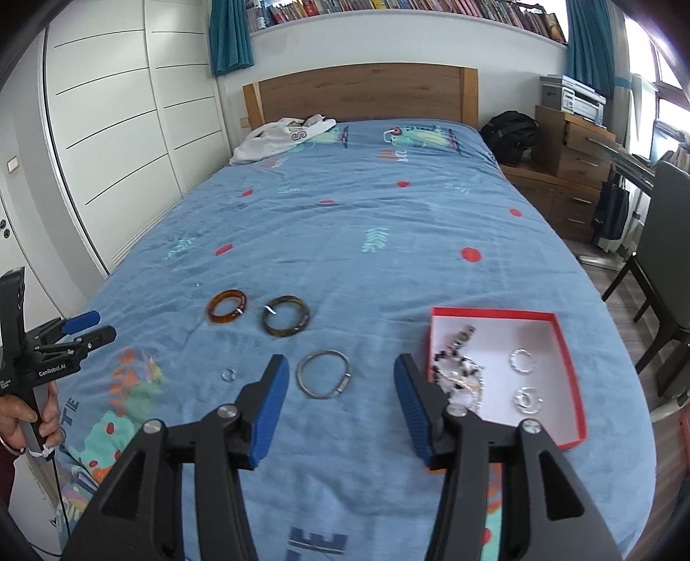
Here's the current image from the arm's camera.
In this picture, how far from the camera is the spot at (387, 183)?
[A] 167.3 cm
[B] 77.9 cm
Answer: [B] 77.9 cm
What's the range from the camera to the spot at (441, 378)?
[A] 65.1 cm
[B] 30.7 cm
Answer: [B] 30.7 cm
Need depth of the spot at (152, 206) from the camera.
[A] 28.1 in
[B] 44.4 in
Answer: [B] 44.4 in
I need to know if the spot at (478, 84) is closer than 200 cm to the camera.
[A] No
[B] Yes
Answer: [B] Yes
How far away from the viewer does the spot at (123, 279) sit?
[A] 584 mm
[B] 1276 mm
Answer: [A] 584 mm
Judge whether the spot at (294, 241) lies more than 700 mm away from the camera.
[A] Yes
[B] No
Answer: [B] No
